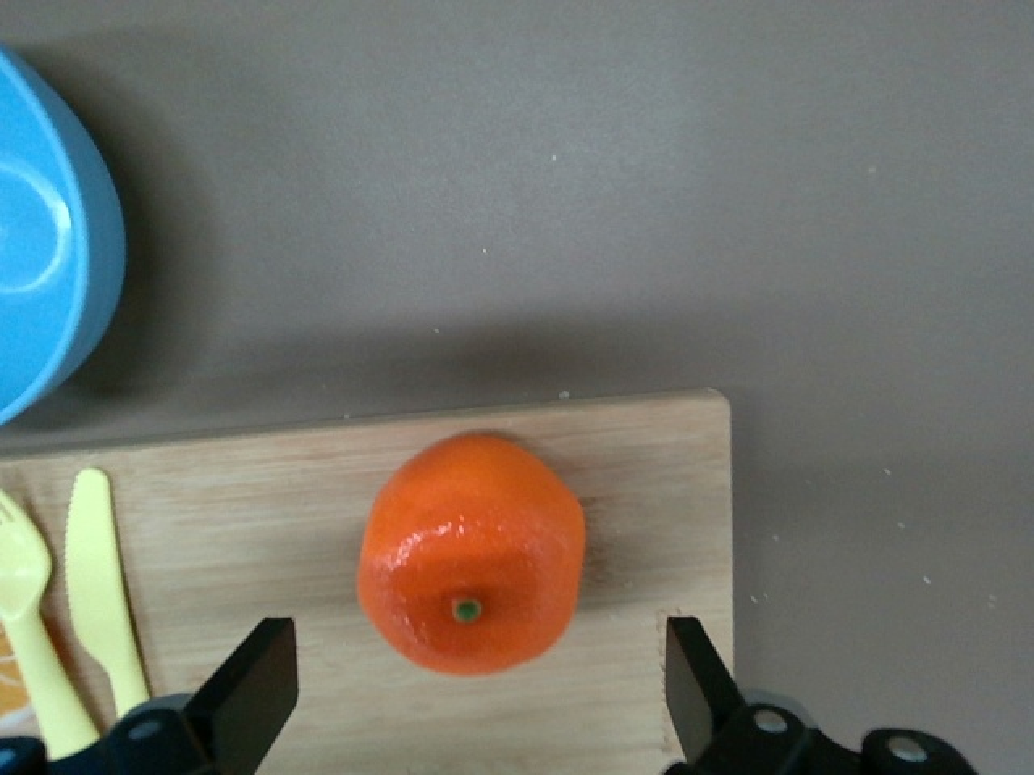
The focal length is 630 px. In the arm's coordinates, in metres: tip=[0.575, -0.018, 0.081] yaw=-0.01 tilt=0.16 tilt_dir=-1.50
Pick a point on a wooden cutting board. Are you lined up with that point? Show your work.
Wooden cutting board: pixel (647, 486)
Going straight down, the gripper lands at: (485, 595)
Error right in the picture ≈ 0.059 m
Error up in the picture ≈ 0.010 m
Picture right, in the arm's axes = (cos(yaw), sin(yaw)) = (cos(-0.01), sin(-0.01)) = (1.000, -0.010)
Picture up, in the arm's axes = (-sin(yaw), cos(yaw)) = (0.010, 1.000)
Move = error right × picture right + error up × picture up = 0.059 × (1.000, -0.010) + 0.010 × (0.010, 1.000) = (0.059, 0.009) m
Target = tip + move = (0.575, -0.018) + (0.059, 0.009) = (0.634, -0.009) m
Length of the move = √(0.059² + 0.009²) = 0.060 m
Lined up (within 0.02 m)? 0.060 ≥ 0.02, so no
